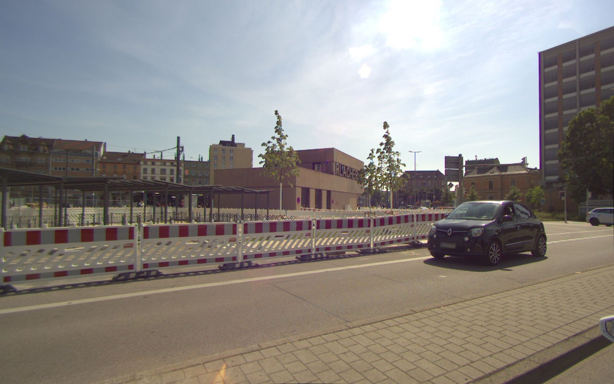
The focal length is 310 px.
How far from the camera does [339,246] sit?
942 cm

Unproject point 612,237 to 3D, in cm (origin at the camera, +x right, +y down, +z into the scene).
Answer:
(1232, 169, 1281)

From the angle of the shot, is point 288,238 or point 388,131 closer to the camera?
point 288,238

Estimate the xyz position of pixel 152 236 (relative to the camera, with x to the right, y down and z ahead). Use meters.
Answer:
(-3.37, 0.86, 6.76)

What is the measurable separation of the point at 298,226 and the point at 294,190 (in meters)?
18.5

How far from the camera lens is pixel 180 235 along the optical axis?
7.15 meters

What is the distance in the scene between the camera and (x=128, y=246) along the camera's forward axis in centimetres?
1202

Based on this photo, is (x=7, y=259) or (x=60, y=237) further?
(x=7, y=259)

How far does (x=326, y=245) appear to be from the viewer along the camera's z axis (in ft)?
30.1

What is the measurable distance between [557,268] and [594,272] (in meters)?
1.02

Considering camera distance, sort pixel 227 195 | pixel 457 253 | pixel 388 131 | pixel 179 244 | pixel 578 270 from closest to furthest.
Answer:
pixel 578 270
pixel 457 253
pixel 179 244
pixel 388 131
pixel 227 195

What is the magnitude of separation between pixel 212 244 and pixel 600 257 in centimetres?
1097

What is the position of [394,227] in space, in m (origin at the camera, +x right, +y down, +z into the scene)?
(4.34, 1.62, 16.06)

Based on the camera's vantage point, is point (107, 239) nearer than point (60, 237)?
No

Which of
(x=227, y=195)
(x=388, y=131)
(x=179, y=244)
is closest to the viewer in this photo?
(x=179, y=244)

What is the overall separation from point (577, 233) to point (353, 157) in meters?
29.9

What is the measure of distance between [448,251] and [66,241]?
29.7 feet

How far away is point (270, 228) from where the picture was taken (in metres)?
8.14

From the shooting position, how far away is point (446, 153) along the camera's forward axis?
99.0 ft

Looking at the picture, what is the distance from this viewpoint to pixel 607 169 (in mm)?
43221

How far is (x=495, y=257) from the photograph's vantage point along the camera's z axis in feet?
25.5

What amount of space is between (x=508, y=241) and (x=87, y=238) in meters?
9.49

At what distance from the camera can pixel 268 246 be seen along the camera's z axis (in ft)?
33.7
